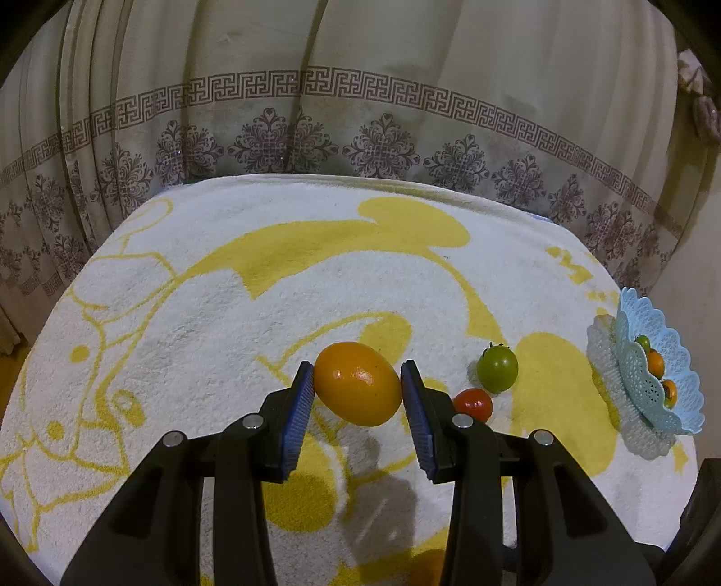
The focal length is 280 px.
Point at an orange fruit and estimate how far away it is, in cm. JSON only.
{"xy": [356, 383], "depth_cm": 11.3}
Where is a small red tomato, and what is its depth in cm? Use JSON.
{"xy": [474, 401], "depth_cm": 15.9}
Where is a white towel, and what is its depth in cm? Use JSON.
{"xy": [226, 281], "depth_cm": 22.0}
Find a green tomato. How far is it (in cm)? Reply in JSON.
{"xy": [496, 369], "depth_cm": 17.6}
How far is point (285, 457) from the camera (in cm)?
6.9
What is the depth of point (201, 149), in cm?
38.8
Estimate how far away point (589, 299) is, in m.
0.282
